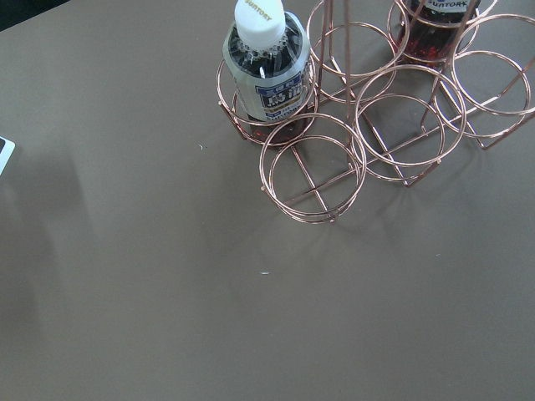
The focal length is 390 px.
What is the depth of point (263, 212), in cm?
43.3
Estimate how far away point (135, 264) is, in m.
0.445
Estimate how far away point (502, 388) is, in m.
0.374
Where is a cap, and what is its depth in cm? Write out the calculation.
Location: (261, 22)
Edge pixels: (236, 24), (285, 24)
Size in pixels = 285 - 236 = 49 px
Real size ≈ 3.0 cm
Distance = focal length * real size / size in pixels = 390 * 3.0 / 49 = 23.9 cm
